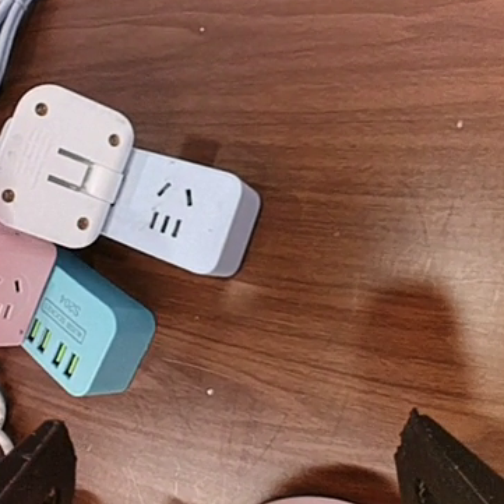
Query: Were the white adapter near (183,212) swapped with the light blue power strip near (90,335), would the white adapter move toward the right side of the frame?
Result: No
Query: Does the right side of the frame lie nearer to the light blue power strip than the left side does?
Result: No
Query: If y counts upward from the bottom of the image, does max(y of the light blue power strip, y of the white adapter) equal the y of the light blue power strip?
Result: No
